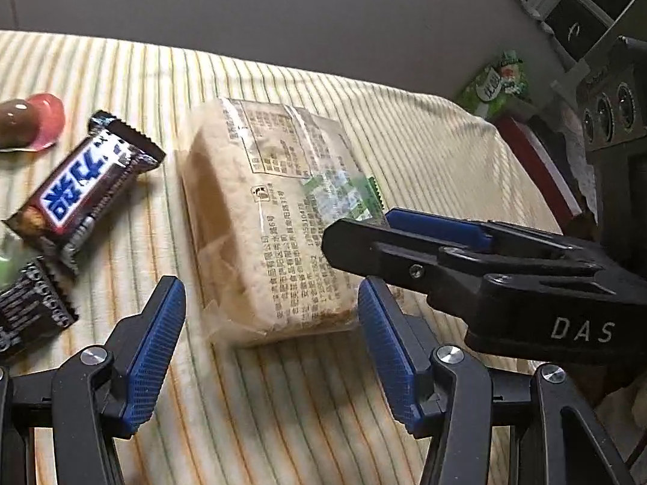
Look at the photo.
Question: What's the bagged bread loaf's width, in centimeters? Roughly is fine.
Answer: 9

